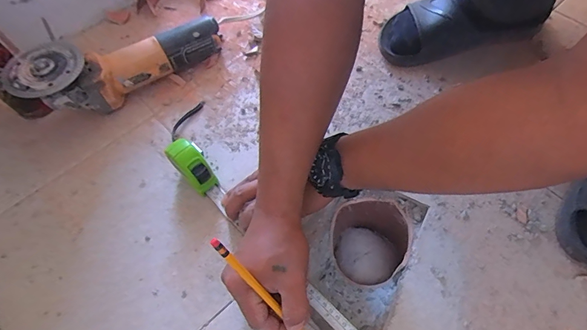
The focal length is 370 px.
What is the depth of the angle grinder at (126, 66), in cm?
54.6
